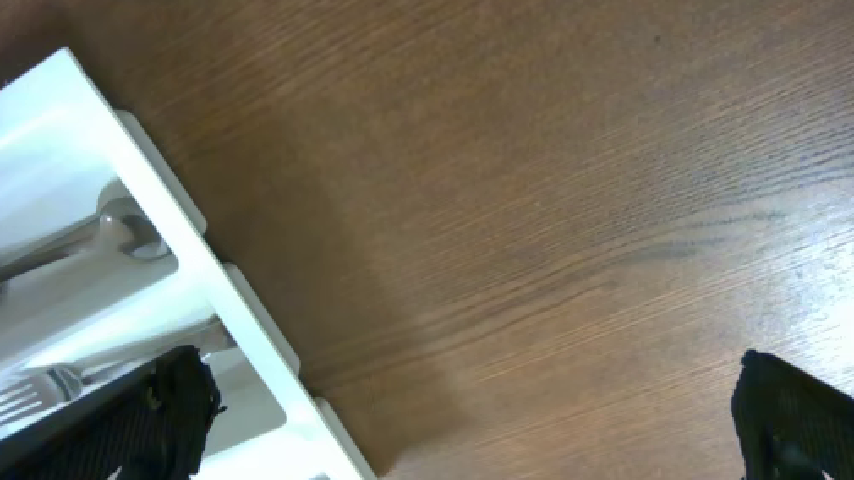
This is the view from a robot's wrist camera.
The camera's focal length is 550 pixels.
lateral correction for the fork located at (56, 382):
left
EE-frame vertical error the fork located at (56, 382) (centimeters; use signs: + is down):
19.6
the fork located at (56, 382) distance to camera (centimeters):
35.0
